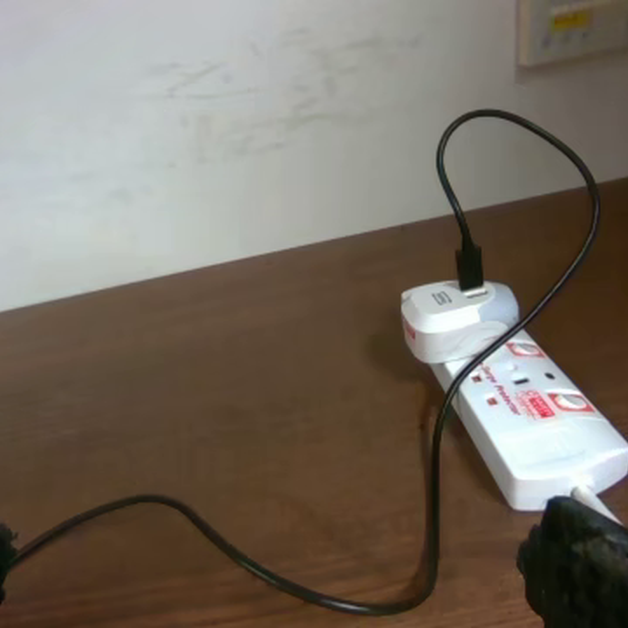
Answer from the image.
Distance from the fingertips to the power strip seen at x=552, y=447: 23.9cm.
